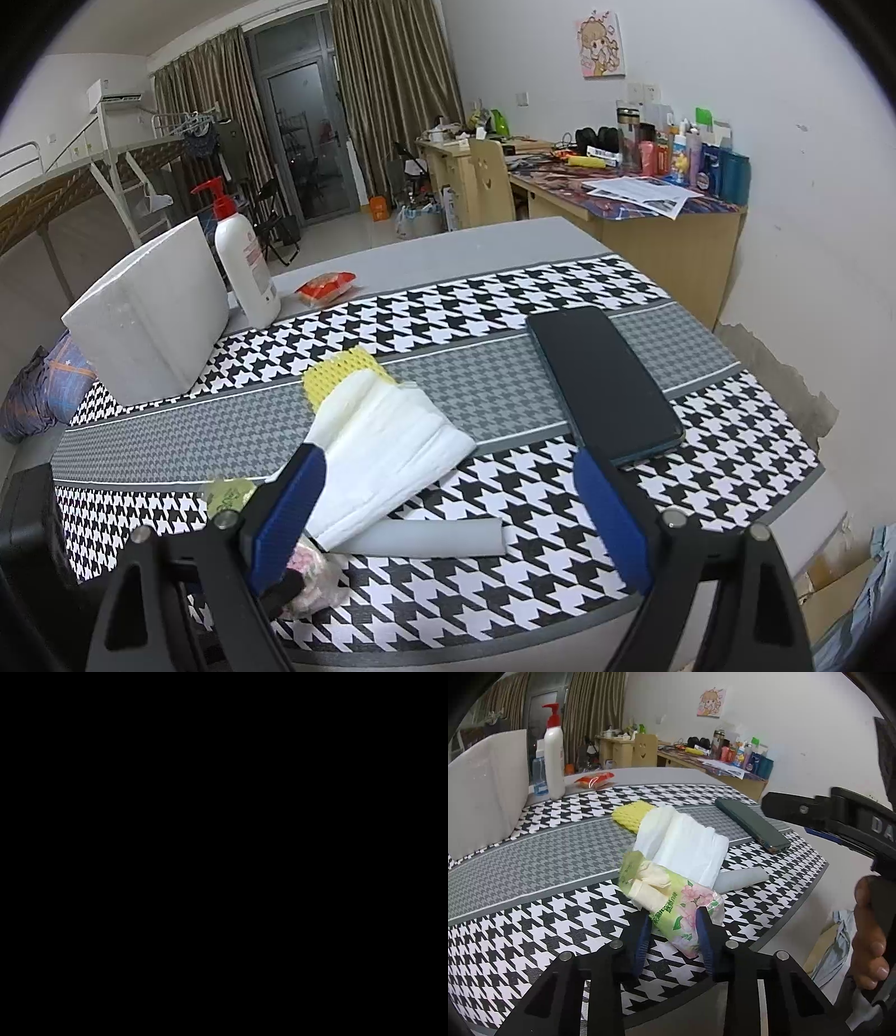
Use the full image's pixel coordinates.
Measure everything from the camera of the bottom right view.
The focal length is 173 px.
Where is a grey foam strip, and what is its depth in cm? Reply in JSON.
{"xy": [742, 879], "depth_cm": 17.5}
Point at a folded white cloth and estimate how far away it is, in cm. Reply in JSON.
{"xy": [683, 846], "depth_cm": 18.7}
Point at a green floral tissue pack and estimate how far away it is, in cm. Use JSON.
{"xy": [669, 899], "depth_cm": 11.2}
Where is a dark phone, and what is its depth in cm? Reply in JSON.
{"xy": [752, 824], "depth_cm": 26.8}
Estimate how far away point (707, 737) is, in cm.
115.7
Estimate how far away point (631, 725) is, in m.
1.979
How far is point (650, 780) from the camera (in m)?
0.380
